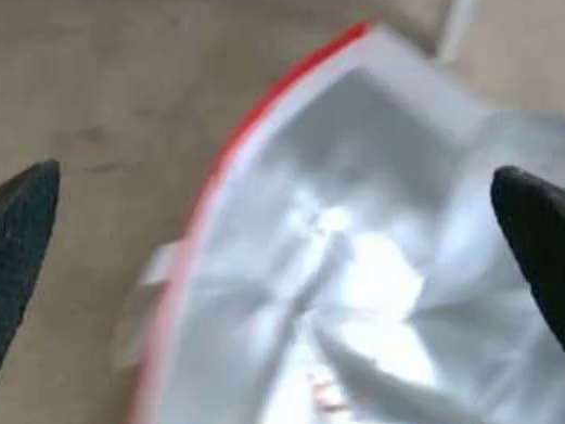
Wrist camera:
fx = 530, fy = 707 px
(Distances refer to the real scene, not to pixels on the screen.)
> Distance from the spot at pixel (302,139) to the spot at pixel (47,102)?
49.8 cm
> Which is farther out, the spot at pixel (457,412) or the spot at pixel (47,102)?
the spot at pixel (47,102)
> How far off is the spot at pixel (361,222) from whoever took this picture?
45.6 cm
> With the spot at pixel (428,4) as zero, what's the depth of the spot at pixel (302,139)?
-64.8 cm
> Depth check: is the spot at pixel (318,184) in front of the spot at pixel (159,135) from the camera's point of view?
yes
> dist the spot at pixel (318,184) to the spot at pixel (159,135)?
35.3 cm
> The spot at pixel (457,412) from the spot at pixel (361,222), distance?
18.4 cm
